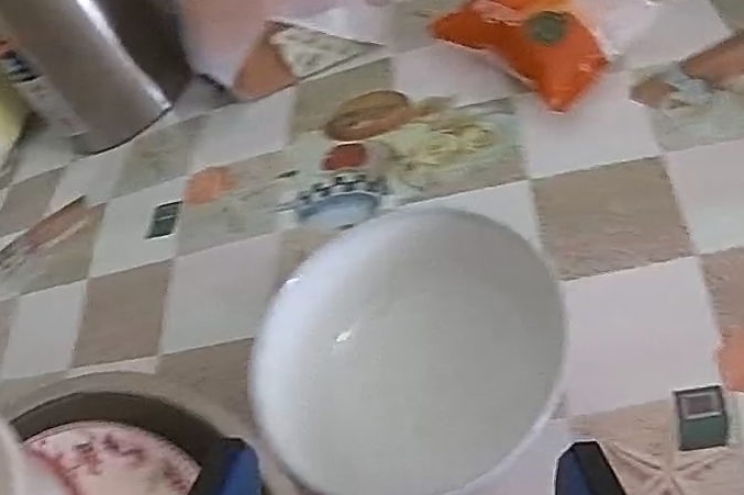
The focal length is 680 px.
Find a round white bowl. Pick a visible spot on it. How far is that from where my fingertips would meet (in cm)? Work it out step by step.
Where the fingertips would meet: at (406, 461), depth ≈ 12.9 cm
Round white bowl: at (409, 357), depth ≈ 26.4 cm
Ahead = object depth - fingertip depth = 26.4 - 12.9 = 13.5 cm
Right of the fingertips ≈ 0.2 cm
Down from the fingertips ≈ -0.5 cm
Distance = √(ahead² + right² + down²) = √(13.5² + 0.2² + (-0.5)²) = 13.5 cm
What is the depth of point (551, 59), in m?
0.33
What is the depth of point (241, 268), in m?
0.35
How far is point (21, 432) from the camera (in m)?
0.27
